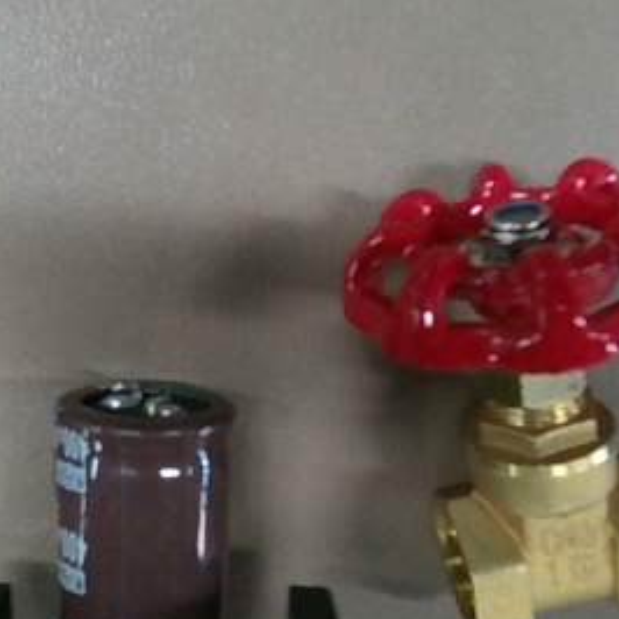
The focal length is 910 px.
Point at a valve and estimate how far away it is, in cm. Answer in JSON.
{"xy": [529, 285], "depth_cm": 11.7}
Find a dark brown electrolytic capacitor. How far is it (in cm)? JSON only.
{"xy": [140, 443], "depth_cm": 13.6}
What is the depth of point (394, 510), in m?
0.165
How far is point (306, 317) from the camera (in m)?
0.159
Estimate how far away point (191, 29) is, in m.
0.152
